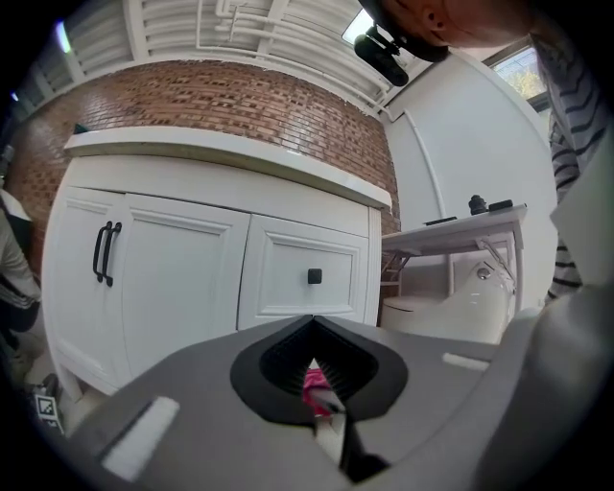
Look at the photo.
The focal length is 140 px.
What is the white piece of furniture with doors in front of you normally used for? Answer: Storing things
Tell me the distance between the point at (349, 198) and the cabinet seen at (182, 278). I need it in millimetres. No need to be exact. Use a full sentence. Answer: A string stretched from the point at (349, 198) to the cabinet seen at (182, 278) would measure 403 mm.
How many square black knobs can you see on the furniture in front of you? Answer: One
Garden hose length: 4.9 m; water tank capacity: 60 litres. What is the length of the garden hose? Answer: 4.9 m
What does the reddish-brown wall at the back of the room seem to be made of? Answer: Brick
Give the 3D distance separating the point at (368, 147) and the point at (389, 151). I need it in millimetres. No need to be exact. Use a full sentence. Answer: A string stretched from the point at (368, 147) to the point at (389, 151) would measure 354 mm.
